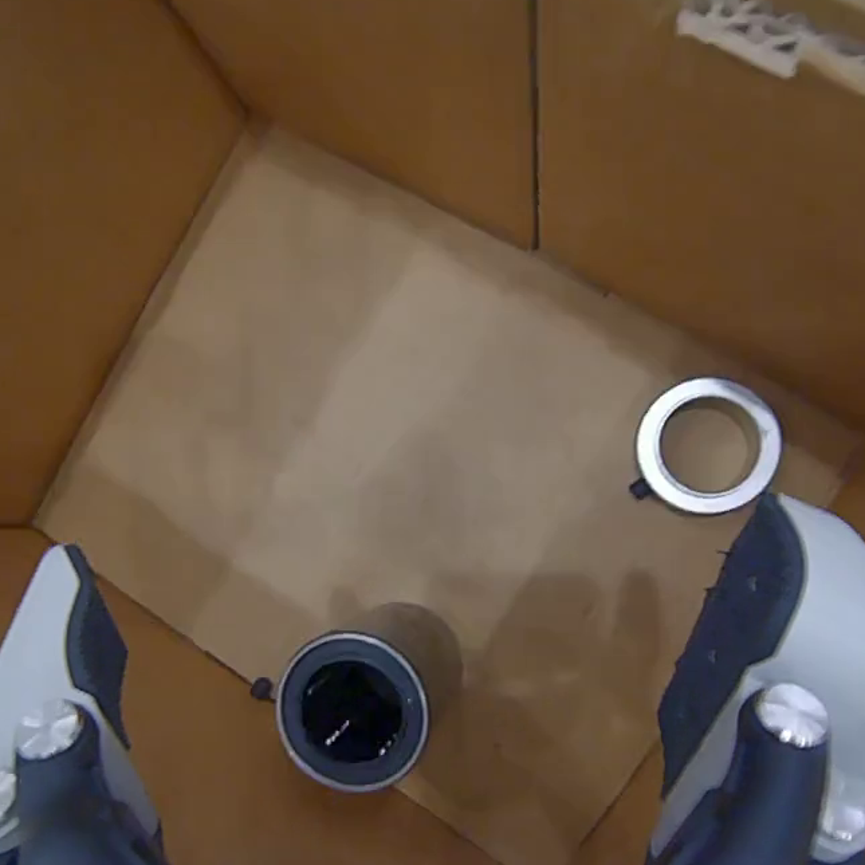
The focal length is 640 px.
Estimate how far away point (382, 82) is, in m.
0.19
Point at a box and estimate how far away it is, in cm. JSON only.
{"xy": [268, 220], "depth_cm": 27.6}
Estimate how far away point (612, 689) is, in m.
0.25
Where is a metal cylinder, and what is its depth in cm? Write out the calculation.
Pixel: (364, 692)
Opposite edges: (297, 653), (429, 727)
Apparent size = √((429 - 297)² + (727 - 653)²) = 151 px
Actual size ≈ 4.5 cm
Distance from the camera = focal length × actual size / apparent size = 640 × 4.5 / 151 = 19.1 cm
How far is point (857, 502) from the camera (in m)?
0.21
